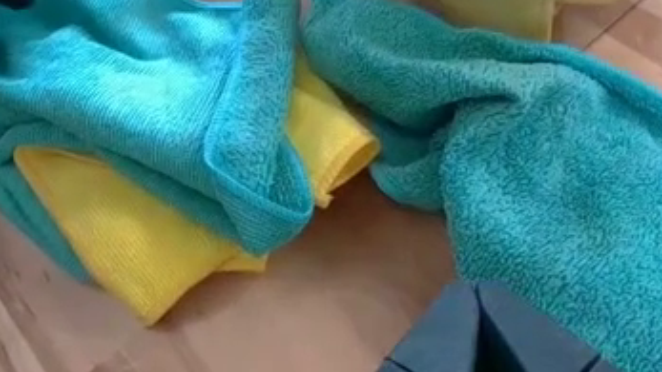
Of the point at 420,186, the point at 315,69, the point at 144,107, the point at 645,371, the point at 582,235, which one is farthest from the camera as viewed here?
the point at 315,69

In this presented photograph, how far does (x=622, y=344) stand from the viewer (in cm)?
20.2

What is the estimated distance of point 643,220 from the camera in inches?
9.03

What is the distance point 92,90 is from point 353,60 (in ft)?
0.385

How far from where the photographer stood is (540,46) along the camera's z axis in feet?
0.887

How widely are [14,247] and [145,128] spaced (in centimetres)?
10.3

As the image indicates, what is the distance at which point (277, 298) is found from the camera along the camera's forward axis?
0.278 metres

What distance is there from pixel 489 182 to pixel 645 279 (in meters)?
0.069

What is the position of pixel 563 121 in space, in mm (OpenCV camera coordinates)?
(96, -27, 246)

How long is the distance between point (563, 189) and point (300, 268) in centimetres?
12.0

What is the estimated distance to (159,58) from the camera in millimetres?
336

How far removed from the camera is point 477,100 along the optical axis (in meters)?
0.246

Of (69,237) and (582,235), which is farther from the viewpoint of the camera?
(69,237)

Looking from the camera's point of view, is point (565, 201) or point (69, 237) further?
point (69, 237)

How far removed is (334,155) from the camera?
0.266 meters

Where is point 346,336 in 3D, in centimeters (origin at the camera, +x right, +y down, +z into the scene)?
(0.7, 6.4, 26.2)

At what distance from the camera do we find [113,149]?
28.5cm

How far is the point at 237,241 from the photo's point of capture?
26.7 cm

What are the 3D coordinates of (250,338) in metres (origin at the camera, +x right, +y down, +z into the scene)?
(-0.033, 0.065, 0.271)

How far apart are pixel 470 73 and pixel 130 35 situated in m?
0.190

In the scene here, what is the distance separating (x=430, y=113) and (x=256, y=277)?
10.7 cm

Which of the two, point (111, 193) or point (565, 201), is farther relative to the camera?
point (111, 193)

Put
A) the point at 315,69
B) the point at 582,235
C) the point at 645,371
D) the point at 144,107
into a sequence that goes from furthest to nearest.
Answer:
the point at 315,69, the point at 144,107, the point at 582,235, the point at 645,371
